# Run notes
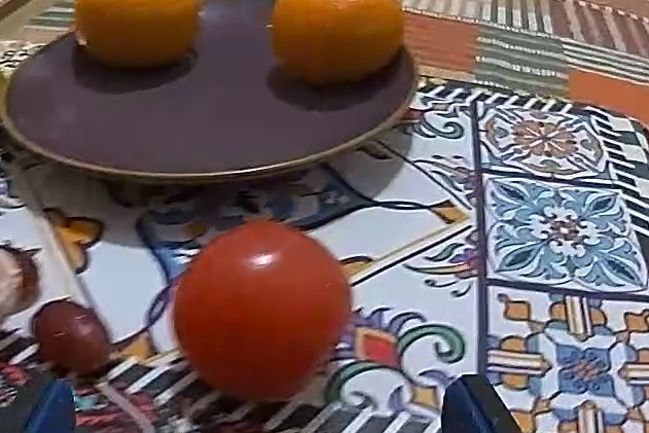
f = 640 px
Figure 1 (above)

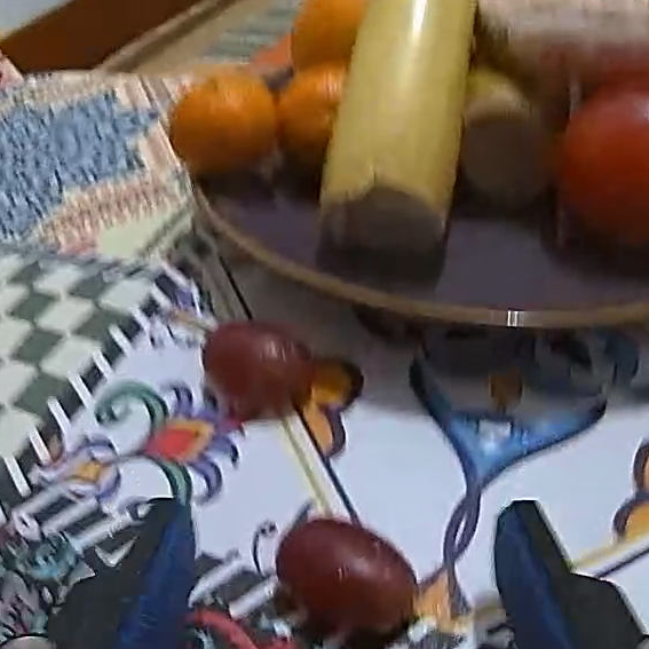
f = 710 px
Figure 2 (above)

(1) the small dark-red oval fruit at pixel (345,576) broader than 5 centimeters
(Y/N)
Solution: N.
